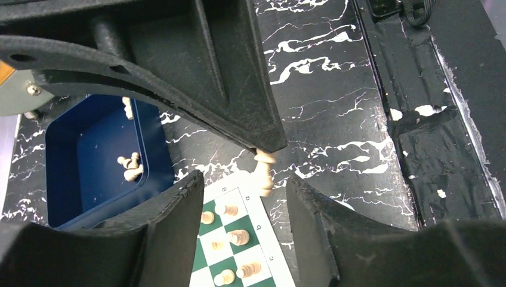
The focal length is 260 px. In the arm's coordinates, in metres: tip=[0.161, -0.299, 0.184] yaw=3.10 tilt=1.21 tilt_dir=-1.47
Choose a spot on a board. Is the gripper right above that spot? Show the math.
Board: pixel (229, 191)
Where the gripper would land: (297, 202)
Offset right in the picture ≈ -0.088 m
Offset up in the picture ≈ 0.017 m
Picture right, in the arm's axes = (cos(yaw), sin(yaw)) = (cos(3.10), sin(3.10)) = (-0.999, 0.042)
Picture up, in the arm's axes = (-sin(yaw), cos(yaw)) = (-0.042, -0.999)
Move = offset right × picture right + offset up × picture up = -0.088 × (-0.999, 0.042) + 0.017 × (-0.042, -0.999) = (0.087, -0.021) m
Goal = tip + move = (0.161, -0.299) + (0.087, -0.021) = (0.248, -0.320) m
Length of the move = √(0.087² + (-0.021)²) = 0.089 m
Lined up (within 0.02 m)? 0.089 ≥ 0.02, so no
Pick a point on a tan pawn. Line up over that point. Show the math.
Tan pawn: pixel (237, 236)
Where the gripper would land: (297, 202)
Offset right in the picture ≈ -0.066 m
Offset up in the picture ≈ -0.038 m
Picture right, in the arm's axes = (cos(yaw), sin(yaw)) = (cos(3.10), sin(3.10)) = (-0.999, 0.042)
Picture up, in the arm's axes = (-sin(yaw), cos(yaw)) = (-0.042, -0.999)
Move = offset right × picture right + offset up × picture up = -0.066 × (-0.999, 0.042) + (-0.038) × (-0.042, -0.999) = (0.068, 0.035) m
Goal = tip + move = (0.161, -0.299) + (0.068, 0.035) = (0.229, -0.264) m
Length of the move = √(0.068² + 0.035²) = 0.076 m
Lined up already (within 0.02 m)? 0.076 ≥ 0.02, so no
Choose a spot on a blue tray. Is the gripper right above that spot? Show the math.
Blue tray: pixel (92, 136)
Where the gripper would land: (297, 202)
Offset right in the picture ≈ -0.365 m
Offset up in the picture ≈ 0.128 m
Picture right, in the arm's axes = (cos(yaw), sin(yaw)) = (cos(3.10), sin(3.10)) = (-0.999, 0.042)
Picture up, in the arm's axes = (-sin(yaw), cos(yaw)) = (-0.042, -0.999)
Move = offset right × picture right + offset up × picture up = -0.365 × (-0.999, 0.042) + 0.128 × (-0.042, -0.999) = (0.359, -0.143) m
Goal = tip + move = (0.161, -0.299) + (0.359, -0.143) = (0.520, -0.442) m
Length of the move = √(0.359² + (-0.143)²) = 0.386 m
Lined up (within 0.02 m)? 0.386 ≥ 0.02, so no
